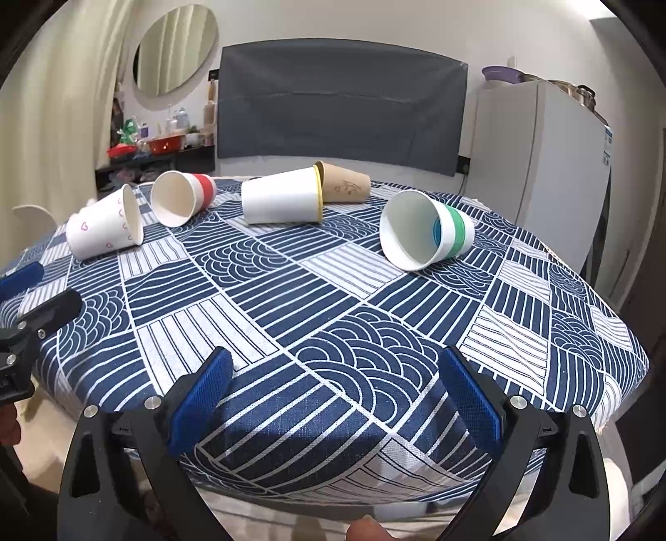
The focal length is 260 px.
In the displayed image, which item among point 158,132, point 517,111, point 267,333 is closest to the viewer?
point 267,333

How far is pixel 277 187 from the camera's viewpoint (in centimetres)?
27.1

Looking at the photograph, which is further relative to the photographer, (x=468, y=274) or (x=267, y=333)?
(x=468, y=274)

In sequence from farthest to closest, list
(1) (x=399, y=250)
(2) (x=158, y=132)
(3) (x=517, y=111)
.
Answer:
1. (2) (x=158, y=132)
2. (3) (x=517, y=111)
3. (1) (x=399, y=250)

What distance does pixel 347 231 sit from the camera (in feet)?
0.991

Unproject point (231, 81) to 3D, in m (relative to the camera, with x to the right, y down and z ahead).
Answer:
(-0.479, -0.927, 0.883)

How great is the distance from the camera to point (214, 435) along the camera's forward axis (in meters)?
0.089

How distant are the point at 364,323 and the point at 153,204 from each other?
12.11 inches

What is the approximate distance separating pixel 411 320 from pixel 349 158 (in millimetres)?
1054

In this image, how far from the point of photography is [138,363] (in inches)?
4.36

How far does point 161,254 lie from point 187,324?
0.125 m

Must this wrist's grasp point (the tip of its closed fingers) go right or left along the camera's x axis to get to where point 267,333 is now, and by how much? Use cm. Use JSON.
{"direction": "left", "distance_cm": 4.1}

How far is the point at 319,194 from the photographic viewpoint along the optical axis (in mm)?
270

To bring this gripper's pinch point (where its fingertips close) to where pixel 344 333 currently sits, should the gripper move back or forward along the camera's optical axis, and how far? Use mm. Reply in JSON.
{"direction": "forward", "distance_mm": 27}

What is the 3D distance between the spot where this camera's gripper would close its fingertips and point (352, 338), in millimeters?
26

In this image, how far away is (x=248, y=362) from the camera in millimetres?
129

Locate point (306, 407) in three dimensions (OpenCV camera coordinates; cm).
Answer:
(-1.2, 6.2, 10.9)

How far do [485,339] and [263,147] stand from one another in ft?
3.895

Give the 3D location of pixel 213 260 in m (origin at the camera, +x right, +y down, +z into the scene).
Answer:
(-0.110, -0.015, 0.219)

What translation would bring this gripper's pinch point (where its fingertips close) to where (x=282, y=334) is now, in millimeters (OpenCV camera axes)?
(-31, -1, 22)

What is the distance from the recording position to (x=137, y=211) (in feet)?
0.793

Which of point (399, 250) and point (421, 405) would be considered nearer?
point (421, 405)

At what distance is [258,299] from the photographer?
17.8 centimetres

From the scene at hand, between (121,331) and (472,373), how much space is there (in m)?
0.204

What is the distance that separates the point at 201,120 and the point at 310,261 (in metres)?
1.244

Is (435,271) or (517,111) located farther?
(517,111)

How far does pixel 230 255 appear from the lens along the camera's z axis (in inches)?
9.09
